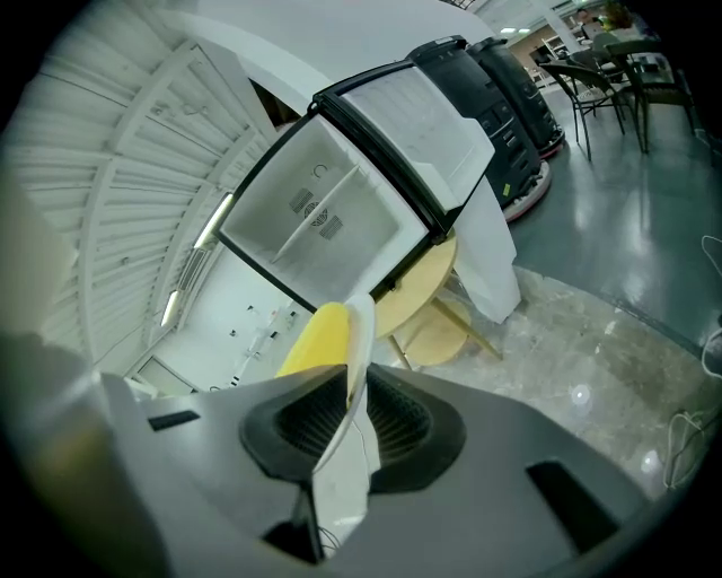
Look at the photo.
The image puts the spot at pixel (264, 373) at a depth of 232 cm.
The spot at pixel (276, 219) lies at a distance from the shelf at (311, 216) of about 22 cm.
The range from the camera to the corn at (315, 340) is 14 cm.
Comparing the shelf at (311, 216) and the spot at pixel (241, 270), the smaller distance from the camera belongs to the shelf at (311, 216).
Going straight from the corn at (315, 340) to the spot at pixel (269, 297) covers 419 cm.
